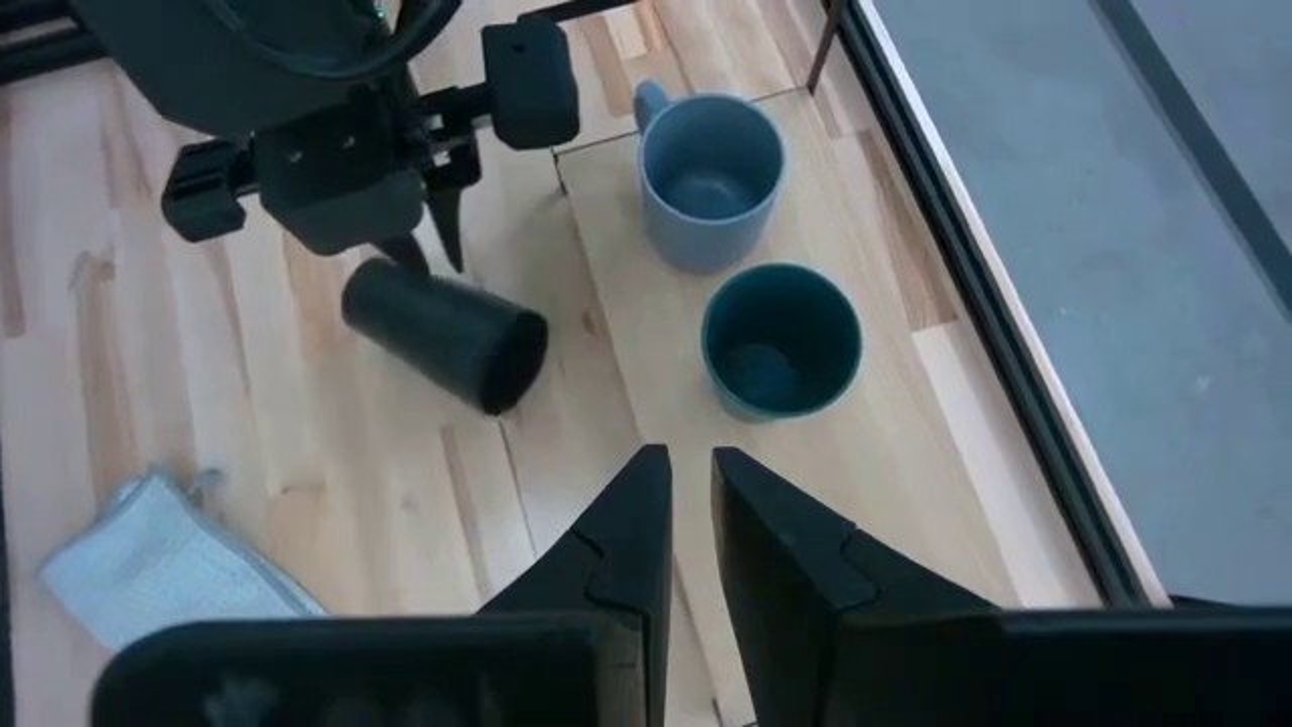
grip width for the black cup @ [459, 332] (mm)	59
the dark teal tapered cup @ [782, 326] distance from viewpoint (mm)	413
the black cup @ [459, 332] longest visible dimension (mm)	137
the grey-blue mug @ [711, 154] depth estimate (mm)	445
